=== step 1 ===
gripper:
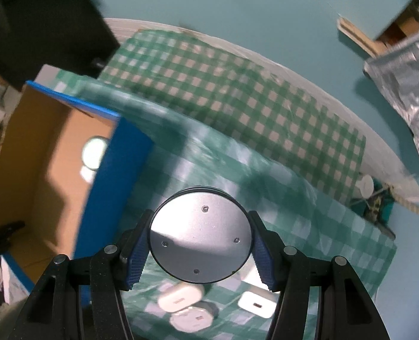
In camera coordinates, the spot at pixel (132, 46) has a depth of sixty-three centimetres.
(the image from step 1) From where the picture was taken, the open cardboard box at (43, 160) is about twenty-five centimetres away.
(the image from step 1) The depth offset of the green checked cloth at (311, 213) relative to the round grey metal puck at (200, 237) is fifteen centimetres.
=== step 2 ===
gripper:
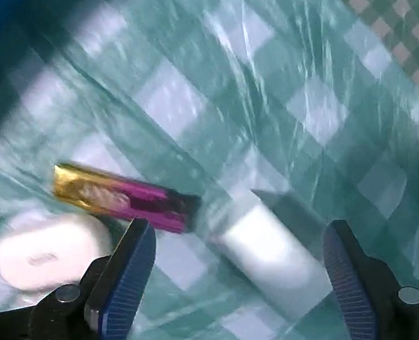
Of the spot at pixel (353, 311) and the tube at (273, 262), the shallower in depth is the spot at pixel (353, 311).
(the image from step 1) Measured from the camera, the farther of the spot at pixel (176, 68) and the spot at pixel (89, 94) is the spot at pixel (176, 68).
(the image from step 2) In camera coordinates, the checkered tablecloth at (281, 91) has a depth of nineteen centimetres.
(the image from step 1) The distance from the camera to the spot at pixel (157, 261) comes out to nine centimetres.
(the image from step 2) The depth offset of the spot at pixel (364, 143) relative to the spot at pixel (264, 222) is five centimetres.
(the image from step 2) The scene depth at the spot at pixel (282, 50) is nineteen centimetres.
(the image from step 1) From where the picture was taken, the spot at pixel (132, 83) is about sixty-three centimetres away.
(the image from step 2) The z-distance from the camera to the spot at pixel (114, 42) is nineteen centimetres.
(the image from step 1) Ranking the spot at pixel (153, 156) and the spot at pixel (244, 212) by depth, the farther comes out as the spot at pixel (153, 156).
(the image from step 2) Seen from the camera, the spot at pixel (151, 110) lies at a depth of nineteen centimetres.
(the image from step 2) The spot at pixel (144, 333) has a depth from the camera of twenty centimetres.
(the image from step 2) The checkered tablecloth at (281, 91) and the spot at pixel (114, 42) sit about ten centimetres from each other.
